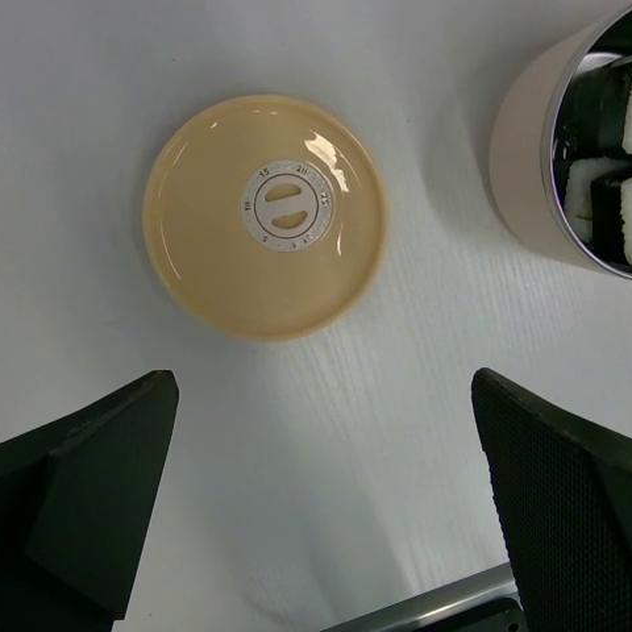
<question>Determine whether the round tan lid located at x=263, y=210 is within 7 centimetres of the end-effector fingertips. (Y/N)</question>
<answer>N</answer>
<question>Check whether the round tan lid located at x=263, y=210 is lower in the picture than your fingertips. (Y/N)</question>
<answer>N</answer>
